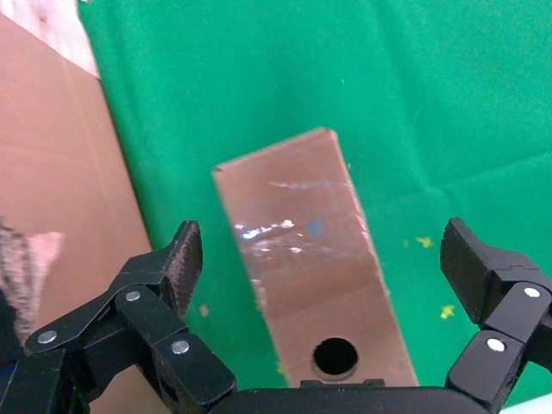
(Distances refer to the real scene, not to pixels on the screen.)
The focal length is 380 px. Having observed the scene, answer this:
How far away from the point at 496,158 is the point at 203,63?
13.38 inches

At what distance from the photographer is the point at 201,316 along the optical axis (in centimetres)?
43.8

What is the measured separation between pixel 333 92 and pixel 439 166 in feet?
0.46

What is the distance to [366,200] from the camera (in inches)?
16.21

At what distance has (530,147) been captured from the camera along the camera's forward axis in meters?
0.40

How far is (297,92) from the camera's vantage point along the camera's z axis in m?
0.40

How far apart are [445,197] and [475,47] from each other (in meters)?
0.17

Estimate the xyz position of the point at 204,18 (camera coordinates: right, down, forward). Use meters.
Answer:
(-0.077, -0.206, 0.415)

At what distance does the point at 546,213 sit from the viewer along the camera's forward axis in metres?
0.41

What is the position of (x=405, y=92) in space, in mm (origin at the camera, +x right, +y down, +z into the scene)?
(141, -124, 399)

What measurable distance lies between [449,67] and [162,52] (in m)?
0.32

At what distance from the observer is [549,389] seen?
17.15 inches

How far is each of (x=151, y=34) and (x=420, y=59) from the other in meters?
0.30

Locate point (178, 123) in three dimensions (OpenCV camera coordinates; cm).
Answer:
(-10.8, -9.3, 42.6)

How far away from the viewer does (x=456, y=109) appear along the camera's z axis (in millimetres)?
399

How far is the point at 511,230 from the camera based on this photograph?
41.1 cm

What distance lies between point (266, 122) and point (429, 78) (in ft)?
0.60

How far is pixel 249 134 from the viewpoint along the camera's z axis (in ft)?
1.35
